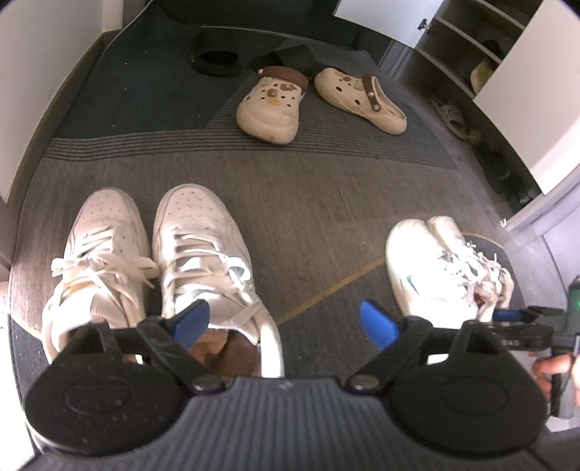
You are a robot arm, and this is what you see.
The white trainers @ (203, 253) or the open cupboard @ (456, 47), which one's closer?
the white trainers
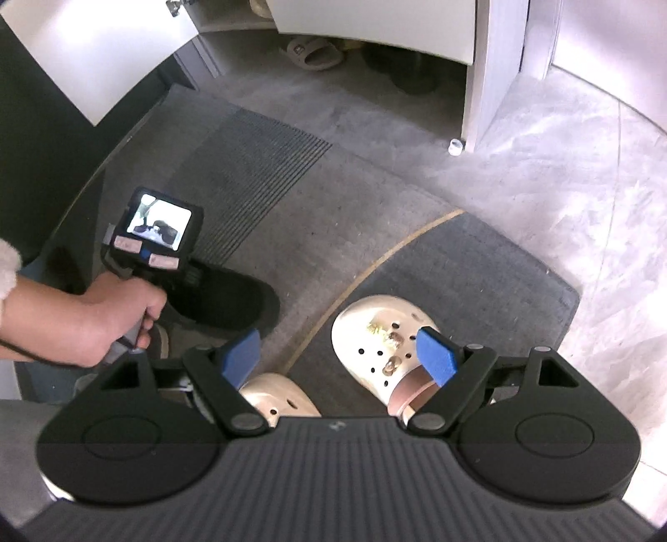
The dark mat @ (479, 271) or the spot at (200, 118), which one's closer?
the dark mat @ (479, 271)
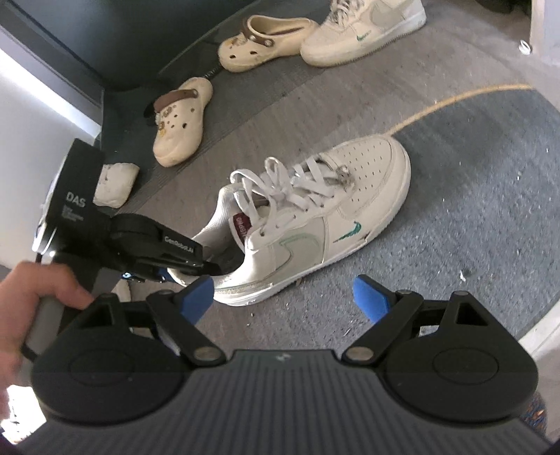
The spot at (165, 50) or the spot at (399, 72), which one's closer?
the spot at (399, 72)
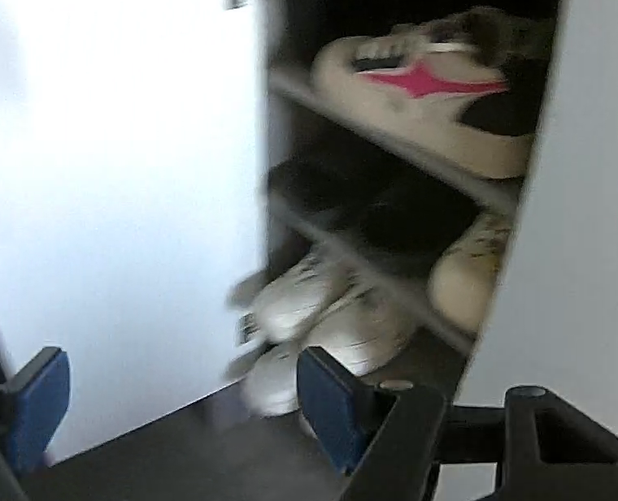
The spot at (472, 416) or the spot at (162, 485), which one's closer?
the spot at (472, 416)
